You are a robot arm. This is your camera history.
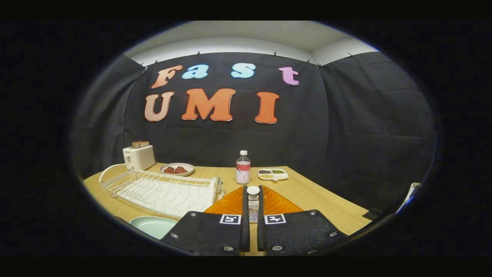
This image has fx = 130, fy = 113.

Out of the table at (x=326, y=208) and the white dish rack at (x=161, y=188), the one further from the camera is the white dish rack.
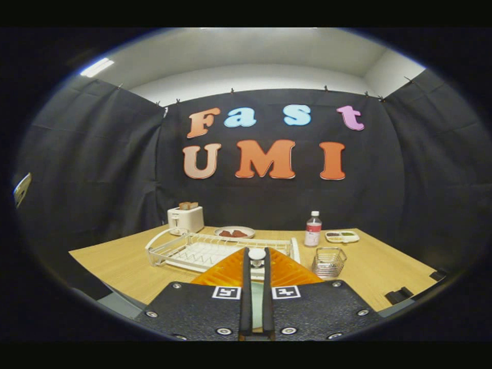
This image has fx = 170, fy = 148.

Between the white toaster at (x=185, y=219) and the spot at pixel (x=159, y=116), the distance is one hundred eight centimetres.
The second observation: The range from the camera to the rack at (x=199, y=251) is fifty-seven centimetres.
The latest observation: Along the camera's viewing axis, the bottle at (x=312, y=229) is fifty-nine centimetres out.
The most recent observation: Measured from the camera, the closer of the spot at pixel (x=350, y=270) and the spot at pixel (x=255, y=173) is the spot at pixel (x=350, y=270).
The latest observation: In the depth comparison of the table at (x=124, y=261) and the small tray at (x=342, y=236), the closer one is the table.
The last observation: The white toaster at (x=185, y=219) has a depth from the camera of seventy-four centimetres.
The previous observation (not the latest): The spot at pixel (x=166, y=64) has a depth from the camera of seventy-one centimetres.
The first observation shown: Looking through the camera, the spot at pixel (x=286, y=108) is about eighty-four centimetres away.
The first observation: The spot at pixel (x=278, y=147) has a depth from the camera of eighty-six centimetres.
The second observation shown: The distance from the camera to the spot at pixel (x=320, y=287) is six centimetres.
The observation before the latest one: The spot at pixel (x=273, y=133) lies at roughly eighty-five centimetres from the camera.
